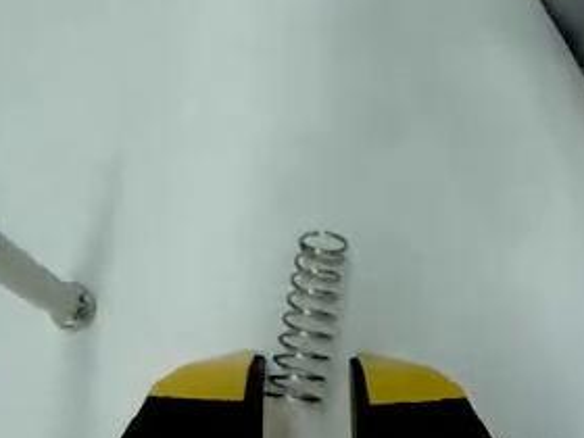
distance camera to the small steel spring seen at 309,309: 0.135 m
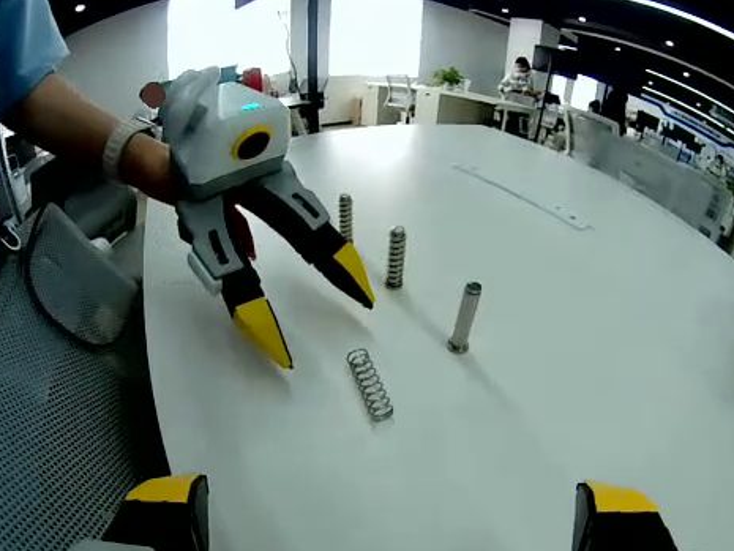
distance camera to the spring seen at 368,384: 0.211 m
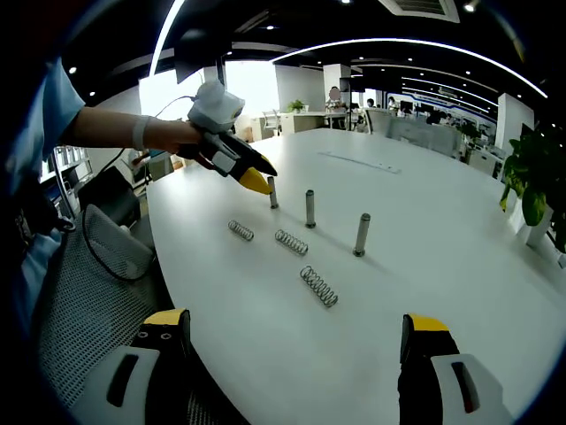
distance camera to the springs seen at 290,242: 0.253 m
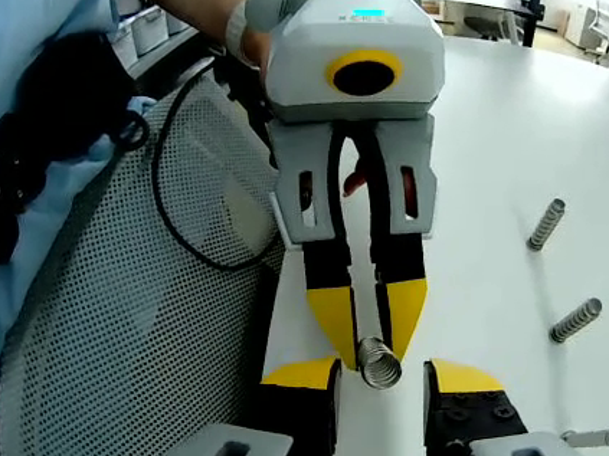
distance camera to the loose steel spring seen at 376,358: 0.133 m
